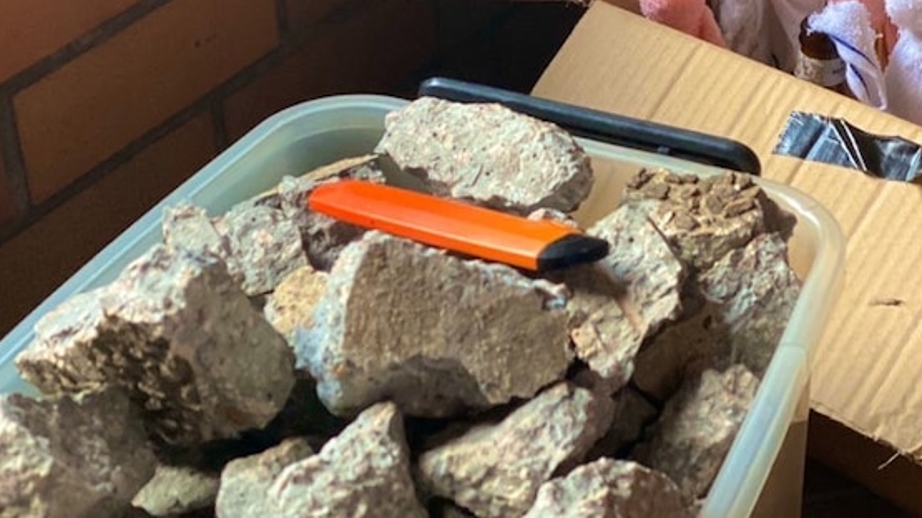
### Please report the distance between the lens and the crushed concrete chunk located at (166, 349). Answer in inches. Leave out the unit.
45

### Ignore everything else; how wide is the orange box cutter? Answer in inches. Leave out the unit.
1

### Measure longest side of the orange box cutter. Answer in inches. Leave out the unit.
6

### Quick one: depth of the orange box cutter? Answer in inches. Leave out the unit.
48

